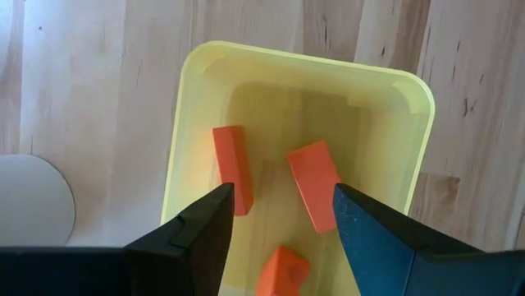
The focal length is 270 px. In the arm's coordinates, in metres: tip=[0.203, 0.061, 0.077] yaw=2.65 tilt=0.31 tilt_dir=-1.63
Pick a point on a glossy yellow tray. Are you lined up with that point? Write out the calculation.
Glossy yellow tray: pixel (184, 107)
Going straight down, the gripper lands at: (293, 171)
Offset right in the picture ≈ -0.056 m
Offset up in the picture ≈ 0.040 m
Picture right, in the arm's axes = (cos(yaw), sin(yaw)) = (cos(2.65), sin(2.65)) = (-0.882, 0.472)
Picture up, in the arm's axes = (-sin(yaw), cos(yaw)) = (-0.472, -0.882)
Move = offset right × picture right + offset up × picture up = -0.056 × (-0.882, 0.472) + 0.040 × (-0.472, -0.882) = (0.031, -0.062) m
Goal = tip + move = (0.203, 0.061) + (0.031, -0.062) = (0.234, -0.001) m
Distance to move = √(0.031² + (-0.062)²) = 0.069 m
Lined up (within 0.02 m)? 0.069 ≥ 0.02, so no
